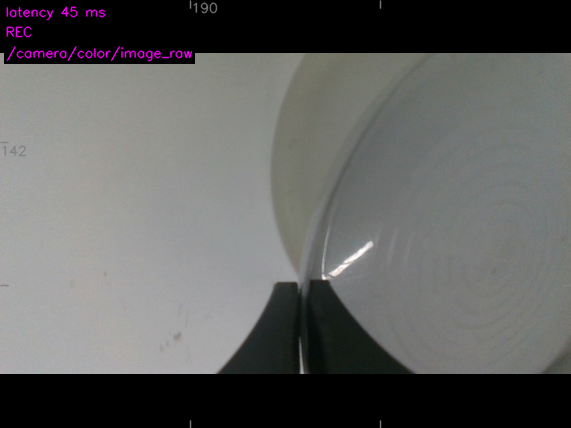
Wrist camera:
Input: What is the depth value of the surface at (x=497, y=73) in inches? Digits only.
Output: 5.1
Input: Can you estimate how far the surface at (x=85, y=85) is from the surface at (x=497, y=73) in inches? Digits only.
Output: 6.6
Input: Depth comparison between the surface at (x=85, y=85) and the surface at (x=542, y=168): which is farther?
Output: surface at (x=85, y=85)
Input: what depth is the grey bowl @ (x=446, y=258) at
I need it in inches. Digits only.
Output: 5.7
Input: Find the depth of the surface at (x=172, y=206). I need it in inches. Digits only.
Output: 7.7
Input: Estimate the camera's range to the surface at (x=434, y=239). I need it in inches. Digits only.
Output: 5.6
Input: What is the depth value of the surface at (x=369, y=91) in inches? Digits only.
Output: 7.7
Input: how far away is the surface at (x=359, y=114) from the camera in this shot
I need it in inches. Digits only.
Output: 7.8
